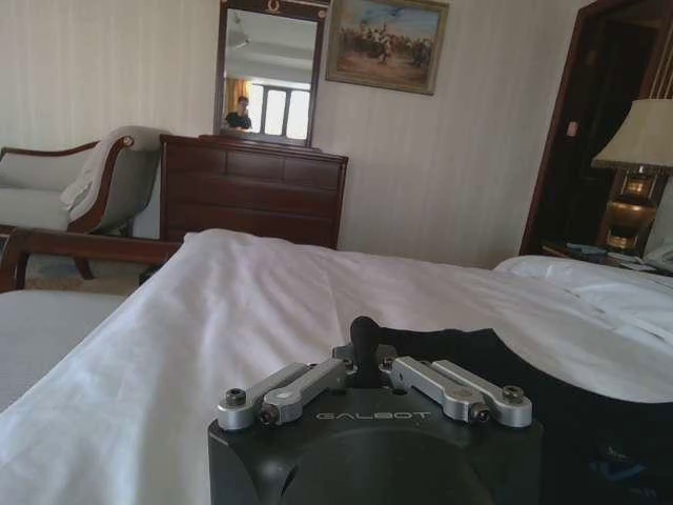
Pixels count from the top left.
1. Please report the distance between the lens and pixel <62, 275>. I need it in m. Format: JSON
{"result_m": 2.51}
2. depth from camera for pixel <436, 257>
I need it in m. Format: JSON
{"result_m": 3.40}
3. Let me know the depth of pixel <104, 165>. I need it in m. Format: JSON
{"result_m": 2.29}
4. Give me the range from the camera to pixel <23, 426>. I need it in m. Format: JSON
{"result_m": 0.42}
